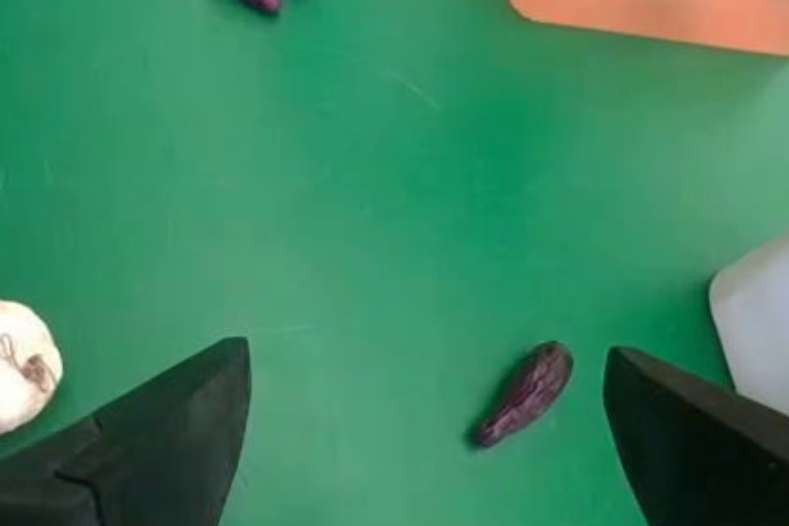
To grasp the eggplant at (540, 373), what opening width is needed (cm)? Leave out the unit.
2.0
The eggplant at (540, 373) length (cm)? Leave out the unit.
5.6
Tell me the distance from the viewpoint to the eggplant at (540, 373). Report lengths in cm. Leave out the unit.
26.4
